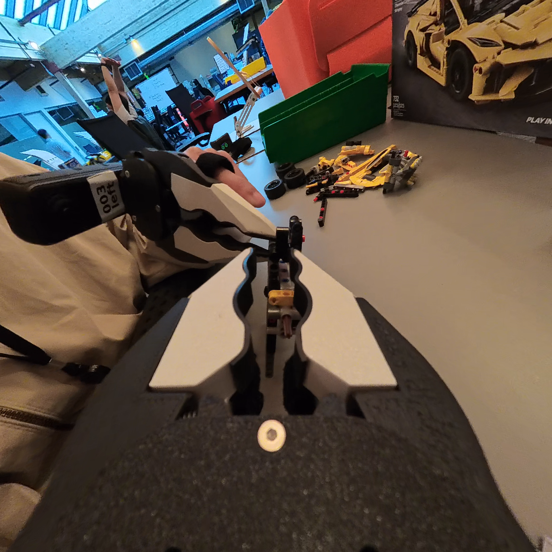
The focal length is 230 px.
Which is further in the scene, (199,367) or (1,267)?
(1,267)

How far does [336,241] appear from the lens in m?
0.325

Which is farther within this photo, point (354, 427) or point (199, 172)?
point (199, 172)

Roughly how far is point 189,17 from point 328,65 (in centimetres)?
653.7

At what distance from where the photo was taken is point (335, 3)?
544mm

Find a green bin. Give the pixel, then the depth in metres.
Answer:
(325, 116), 0.507 metres

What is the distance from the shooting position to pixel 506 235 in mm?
233

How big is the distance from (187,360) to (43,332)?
30.2cm

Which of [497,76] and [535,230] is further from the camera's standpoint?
[497,76]

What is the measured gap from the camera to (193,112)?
8.914 ft

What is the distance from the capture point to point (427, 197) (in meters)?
0.314

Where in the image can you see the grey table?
(448, 268)

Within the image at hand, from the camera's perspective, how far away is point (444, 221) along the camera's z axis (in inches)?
10.82

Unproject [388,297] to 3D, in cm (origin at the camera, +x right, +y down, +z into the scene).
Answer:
(11.5, 2.2, 23.7)

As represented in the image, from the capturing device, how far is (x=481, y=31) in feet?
1.017

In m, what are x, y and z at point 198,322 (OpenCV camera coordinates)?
(-0.028, 0.017, 0.083)

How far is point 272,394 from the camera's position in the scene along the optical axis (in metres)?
0.215

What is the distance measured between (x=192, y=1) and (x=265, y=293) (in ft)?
23.537

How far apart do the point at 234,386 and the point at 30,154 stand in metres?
4.730
